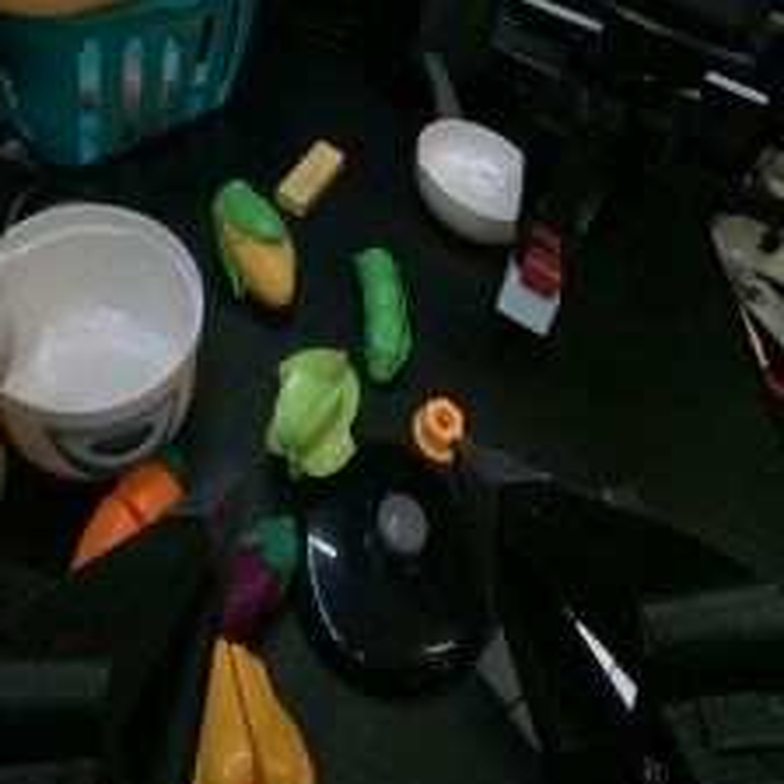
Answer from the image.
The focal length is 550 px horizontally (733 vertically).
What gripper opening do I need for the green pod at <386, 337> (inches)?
I'd put it at 1.1 in.

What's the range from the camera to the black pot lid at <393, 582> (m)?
Around 0.281 m.

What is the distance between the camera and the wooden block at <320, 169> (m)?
Its depth is about 0.456 m.

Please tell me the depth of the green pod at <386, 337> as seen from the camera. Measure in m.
About 0.357 m.

